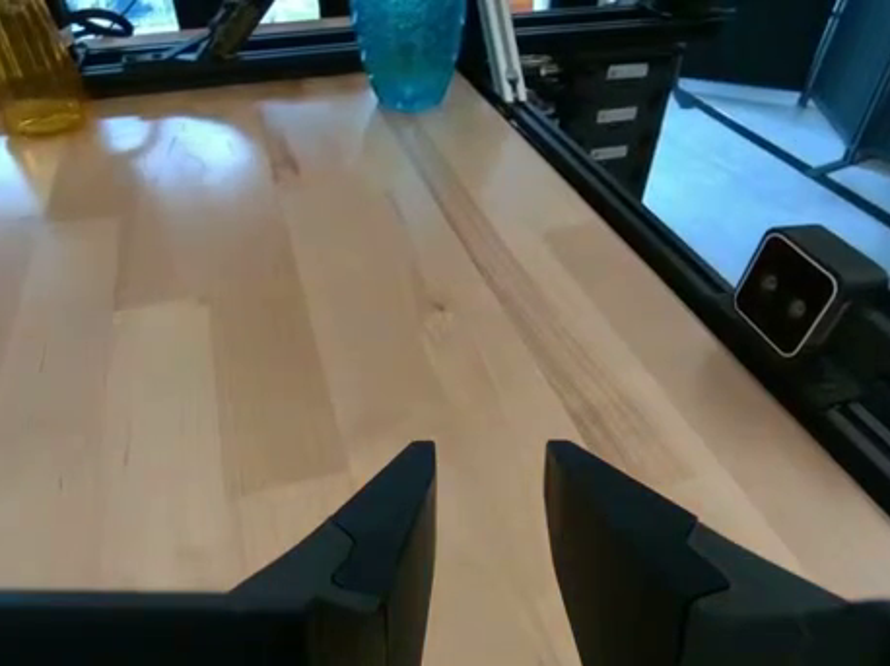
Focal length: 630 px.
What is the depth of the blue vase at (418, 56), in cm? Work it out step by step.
Physical size ≈ 7.2 cm
Edges: (362, 56), (455, 56)
Size in the image = 455 - 362 = 93 px
Distance from the camera = focal length * physical size / size in the image = 630 * 7.2 / 93 = 48.8 cm
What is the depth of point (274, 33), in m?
0.575
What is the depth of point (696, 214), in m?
1.934
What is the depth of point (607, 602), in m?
0.077
